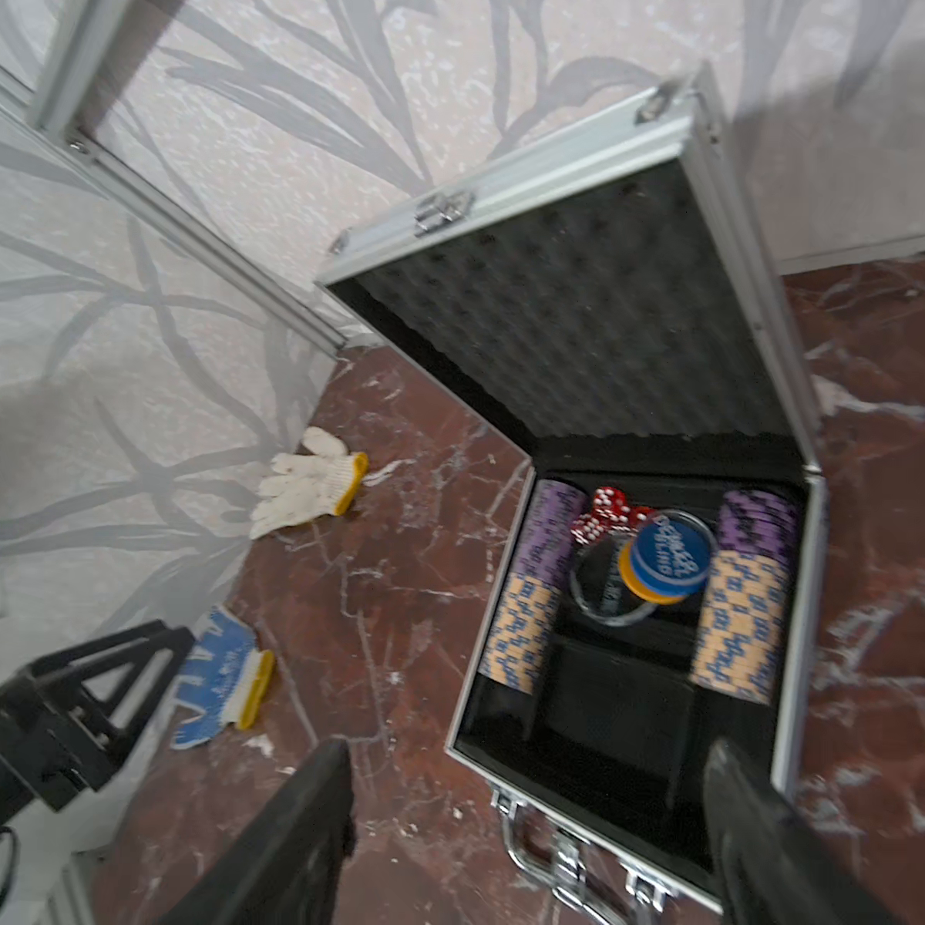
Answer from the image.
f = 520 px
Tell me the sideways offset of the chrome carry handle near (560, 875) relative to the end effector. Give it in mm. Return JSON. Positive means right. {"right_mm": 22}
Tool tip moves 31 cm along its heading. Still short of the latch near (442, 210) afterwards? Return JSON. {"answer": false}
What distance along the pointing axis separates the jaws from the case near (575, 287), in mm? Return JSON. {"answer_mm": 186}
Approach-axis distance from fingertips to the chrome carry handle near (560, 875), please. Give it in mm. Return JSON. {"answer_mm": 103}
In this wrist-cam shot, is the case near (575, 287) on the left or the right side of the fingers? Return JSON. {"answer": "right"}
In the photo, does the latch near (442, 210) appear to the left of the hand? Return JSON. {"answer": true}
